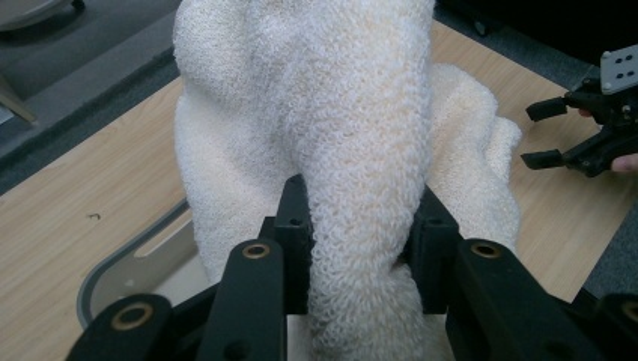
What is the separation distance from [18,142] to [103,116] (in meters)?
0.29

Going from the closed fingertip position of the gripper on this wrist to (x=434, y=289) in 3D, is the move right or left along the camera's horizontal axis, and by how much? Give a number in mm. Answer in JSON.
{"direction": "right", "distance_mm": 18}

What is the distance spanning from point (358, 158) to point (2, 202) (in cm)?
56.6

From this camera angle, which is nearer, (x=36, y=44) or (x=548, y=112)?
(x=548, y=112)

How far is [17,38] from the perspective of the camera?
1.51 m

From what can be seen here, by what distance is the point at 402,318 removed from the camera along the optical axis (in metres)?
0.07

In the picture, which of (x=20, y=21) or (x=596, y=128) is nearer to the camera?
(x=596, y=128)

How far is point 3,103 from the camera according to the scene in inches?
46.14

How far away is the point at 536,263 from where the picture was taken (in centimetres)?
36.7

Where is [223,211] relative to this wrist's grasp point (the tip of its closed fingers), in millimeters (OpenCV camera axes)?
(-51, 6, 27)

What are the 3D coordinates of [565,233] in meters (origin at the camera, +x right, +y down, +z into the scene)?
(0.288, 0.062, 0.380)

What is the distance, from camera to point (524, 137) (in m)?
0.44

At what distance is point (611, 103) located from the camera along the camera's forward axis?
1.124 ft

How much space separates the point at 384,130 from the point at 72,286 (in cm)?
45.3

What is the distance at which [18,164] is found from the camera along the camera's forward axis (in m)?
1.25

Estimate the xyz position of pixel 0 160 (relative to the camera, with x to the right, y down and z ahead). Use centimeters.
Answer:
(-118.0, -7.7, 120.3)

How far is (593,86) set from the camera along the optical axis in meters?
0.38

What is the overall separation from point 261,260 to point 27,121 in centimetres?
163.1

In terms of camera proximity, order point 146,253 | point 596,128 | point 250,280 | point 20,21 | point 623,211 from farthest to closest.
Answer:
point 20,21 → point 596,128 → point 623,211 → point 146,253 → point 250,280

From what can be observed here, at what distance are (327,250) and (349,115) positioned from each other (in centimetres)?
3.2

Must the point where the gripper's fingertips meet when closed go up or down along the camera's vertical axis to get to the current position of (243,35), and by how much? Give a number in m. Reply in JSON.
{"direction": "up", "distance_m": 0.056}

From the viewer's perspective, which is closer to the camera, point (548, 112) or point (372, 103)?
point (372, 103)

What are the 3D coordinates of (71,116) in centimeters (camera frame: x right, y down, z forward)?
(-98.7, -25.6, 129.0)

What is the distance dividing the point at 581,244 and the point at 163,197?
0.51 meters

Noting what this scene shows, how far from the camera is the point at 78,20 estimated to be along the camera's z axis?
1541mm

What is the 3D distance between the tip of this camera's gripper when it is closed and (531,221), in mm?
370

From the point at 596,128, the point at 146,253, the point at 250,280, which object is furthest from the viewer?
the point at 596,128
